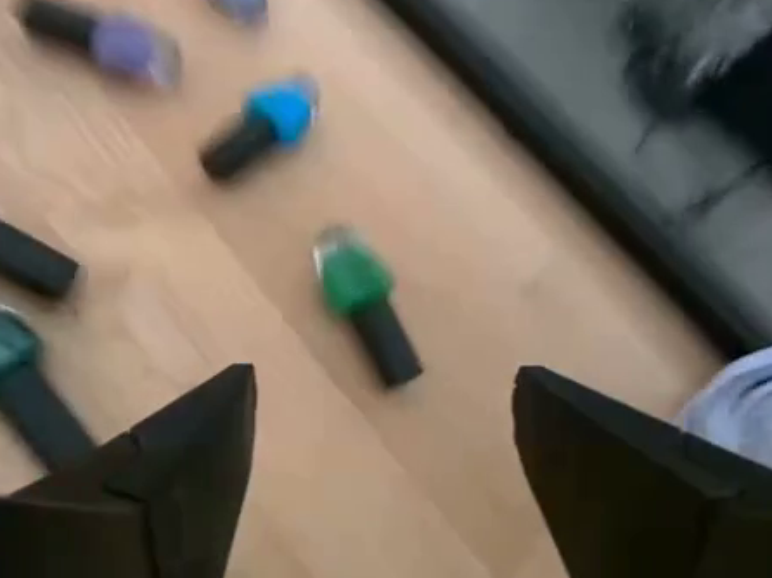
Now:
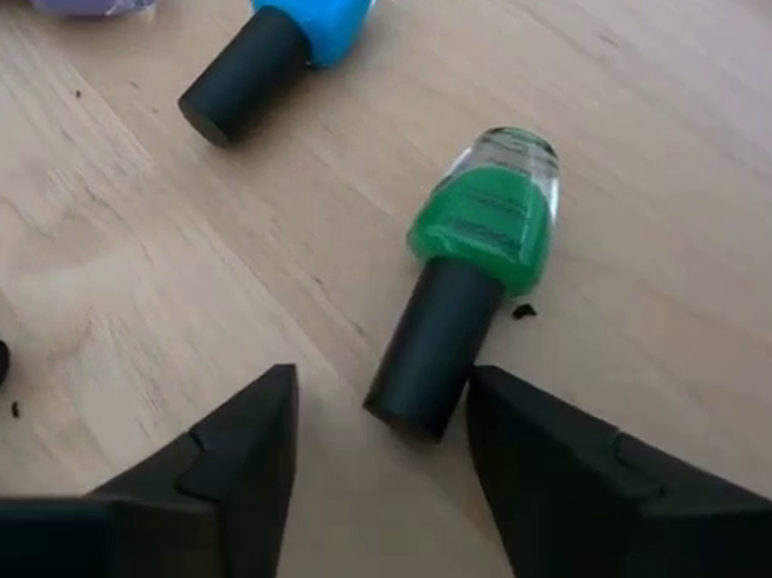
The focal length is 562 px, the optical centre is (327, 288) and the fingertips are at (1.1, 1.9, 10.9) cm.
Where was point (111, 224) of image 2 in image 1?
[141, 210]
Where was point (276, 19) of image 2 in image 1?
[260, 117]
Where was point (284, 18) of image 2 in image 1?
[266, 117]
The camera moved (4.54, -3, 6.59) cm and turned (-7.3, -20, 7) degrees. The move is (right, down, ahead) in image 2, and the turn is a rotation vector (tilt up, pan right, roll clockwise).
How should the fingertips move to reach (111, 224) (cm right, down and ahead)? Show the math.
Match in image 1: (141, 210)
Lens distortion: small
With the camera's turn undone = (141, 210) rotated by (7.3, 20, -7) degrees = (329, 152)
Disparity in x = 329 - 111 = 218 px
Pixels from centre = 329 - 327 = 2 px
Depth = (focal length * move right - pixels from centre * move ahead) / disparity = (562 * 4.54 - 2 * 6.59) / 218 = (2551.48 - 13.18) / 218 = 2538.3 / 218 = 11.6 cm
Right of the camera = (x - centre x) * depth / focal length = (111 - 327) * 11.6 / 562 = -4.5 cm
Down from the camera = (y - centre y) * depth / focal length = (224 - 288) * 11.6 / 562 = -1.3 cm
Offset = (right, down, depth) - fingertips = (-4.5, -1.3, 11.6) - (1.1, 1.9, 10.9) = (-5.6, -3.2, 0.7) cm
Would the fingertips close on that exact spot? no
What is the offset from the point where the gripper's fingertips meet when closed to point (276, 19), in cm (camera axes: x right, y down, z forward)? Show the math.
Match in image 1: (260, 117)
Lens distortion: small
With the camera's turn undone = (260, 117) rotated by (7.3, 20, -7) degrees = (433, 30)
Disparity in x = 433 - 276 = 157 px
Pixels from centre = 433 - 327 = 106 px
Depth = (focal length * move right - pixels from centre * move ahead) / disparity = (562 * 4.54 - 106 * 6.59) / 157 = (2551.48 - 698.54) / 157 = 1852.94 / 157 = 11.8 cm
Right of the camera = (x - centre x) * depth / focal length = (276 - 327) * 11.8 / 562 = -1.1 cm
Down from the camera = (y - centre y) * depth / focal length = (19 - 288) * 11.8 / 562 = -5.6 cm
Offset = (right, down, depth) - fingertips = (-1.1, -5.6, 11.8) - (1.1, 1.9, 10.9) = (-2.2, -7.5, 0.9) cm
Would the fingertips close on that exact spot? no
